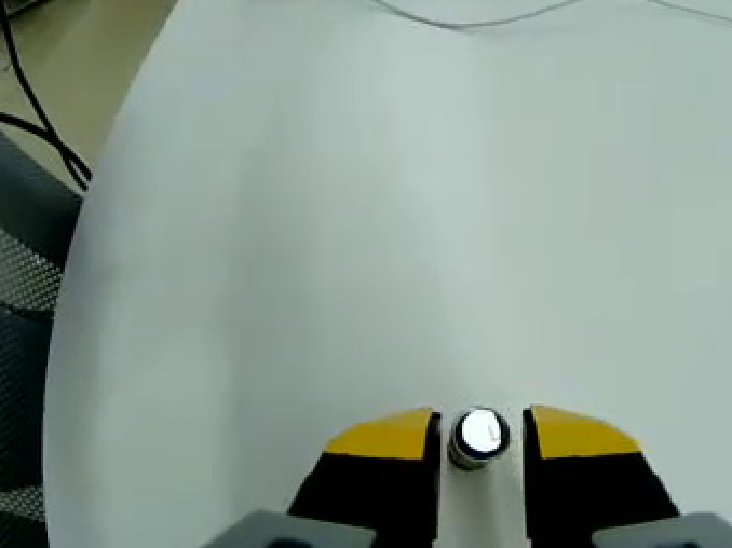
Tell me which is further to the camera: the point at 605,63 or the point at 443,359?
the point at 605,63

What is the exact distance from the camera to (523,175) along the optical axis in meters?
0.21

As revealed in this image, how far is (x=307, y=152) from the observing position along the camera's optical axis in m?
0.24

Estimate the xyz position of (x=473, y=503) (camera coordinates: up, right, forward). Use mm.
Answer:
(-86, 34, 150)

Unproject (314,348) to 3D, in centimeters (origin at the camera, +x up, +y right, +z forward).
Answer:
(-3.1, -2.2, 18.7)

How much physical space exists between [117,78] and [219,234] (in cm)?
191.7

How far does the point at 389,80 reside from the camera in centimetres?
25.8

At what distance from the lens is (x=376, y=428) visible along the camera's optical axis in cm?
9.9

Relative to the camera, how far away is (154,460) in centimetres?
17.1

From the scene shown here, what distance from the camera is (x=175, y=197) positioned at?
0.23 metres

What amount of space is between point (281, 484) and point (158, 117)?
0.760 ft

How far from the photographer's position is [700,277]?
17.3cm

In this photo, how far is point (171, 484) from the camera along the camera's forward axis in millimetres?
166

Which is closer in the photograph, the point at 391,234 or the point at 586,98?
the point at 391,234

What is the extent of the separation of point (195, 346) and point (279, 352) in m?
0.04

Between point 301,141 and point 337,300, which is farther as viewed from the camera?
point 301,141

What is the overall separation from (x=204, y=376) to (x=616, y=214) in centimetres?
20.6

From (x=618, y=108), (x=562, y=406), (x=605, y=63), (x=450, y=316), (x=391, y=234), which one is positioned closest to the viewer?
(x=562, y=406)

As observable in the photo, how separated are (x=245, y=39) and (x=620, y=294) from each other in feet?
0.99

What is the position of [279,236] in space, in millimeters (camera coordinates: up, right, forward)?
(17, -41, 214)

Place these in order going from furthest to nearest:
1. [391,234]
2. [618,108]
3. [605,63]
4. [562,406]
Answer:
[605,63]
[618,108]
[391,234]
[562,406]

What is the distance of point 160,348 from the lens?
0.20m

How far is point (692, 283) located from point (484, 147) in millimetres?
127
